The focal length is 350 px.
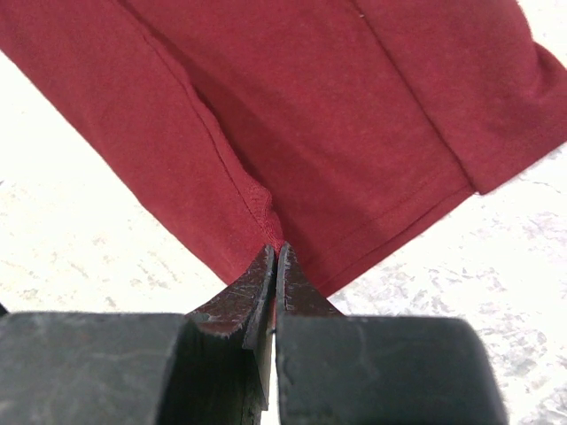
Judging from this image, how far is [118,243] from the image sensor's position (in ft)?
0.877

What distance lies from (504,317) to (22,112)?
391mm

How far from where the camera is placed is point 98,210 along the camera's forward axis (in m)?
0.266

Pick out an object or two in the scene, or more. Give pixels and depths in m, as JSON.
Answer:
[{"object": "t-shirt", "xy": [292, 115], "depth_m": 0.245}]

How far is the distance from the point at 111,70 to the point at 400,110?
0.642 ft

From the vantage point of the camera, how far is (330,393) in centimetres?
2.9

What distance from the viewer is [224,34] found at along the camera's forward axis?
0.242 metres

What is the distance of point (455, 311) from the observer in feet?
0.836

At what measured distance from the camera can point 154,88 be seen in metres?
0.225

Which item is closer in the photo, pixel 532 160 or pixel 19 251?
pixel 532 160

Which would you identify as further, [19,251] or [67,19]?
[19,251]

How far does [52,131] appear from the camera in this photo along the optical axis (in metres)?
0.261

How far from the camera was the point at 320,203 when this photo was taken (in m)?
0.251

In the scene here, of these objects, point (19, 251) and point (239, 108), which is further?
point (19, 251)

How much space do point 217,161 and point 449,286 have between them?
0.186 meters

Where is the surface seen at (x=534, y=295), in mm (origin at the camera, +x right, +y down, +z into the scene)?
(177, 61, 250)

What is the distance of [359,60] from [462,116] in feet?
0.259

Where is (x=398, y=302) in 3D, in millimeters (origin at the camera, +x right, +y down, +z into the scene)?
(80, 68, 257)
